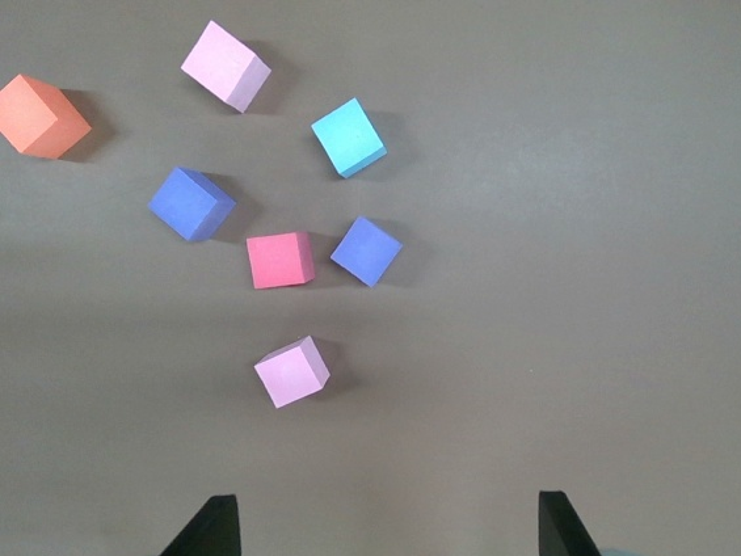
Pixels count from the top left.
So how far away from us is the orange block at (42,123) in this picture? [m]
Around 0.563m.
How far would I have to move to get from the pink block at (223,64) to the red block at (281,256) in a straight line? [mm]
Roughly 216mm.
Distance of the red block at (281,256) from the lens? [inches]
Roughly 23.1in from the viewpoint.
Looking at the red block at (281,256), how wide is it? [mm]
It measures about 71mm.
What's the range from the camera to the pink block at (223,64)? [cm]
55.1cm.
